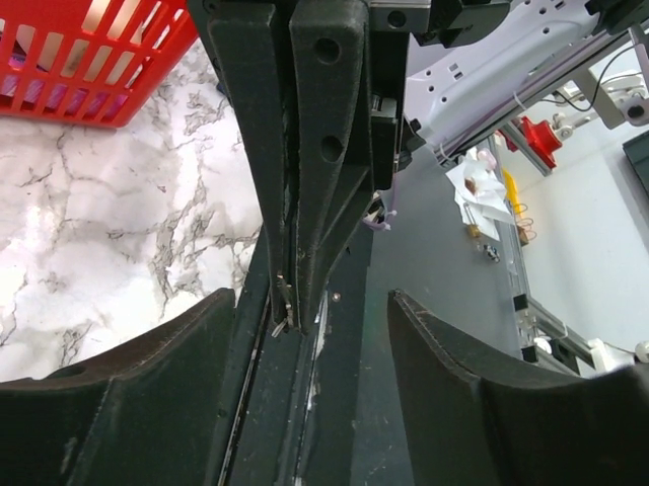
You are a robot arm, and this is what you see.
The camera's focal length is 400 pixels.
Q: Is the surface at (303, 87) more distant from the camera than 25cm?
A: No.
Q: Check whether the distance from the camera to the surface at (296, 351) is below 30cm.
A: No.
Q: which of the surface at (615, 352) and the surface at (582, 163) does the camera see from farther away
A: surface at (582, 163)
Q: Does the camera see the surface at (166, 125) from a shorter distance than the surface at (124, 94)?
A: No.
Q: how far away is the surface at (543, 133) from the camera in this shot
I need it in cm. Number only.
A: 136.4
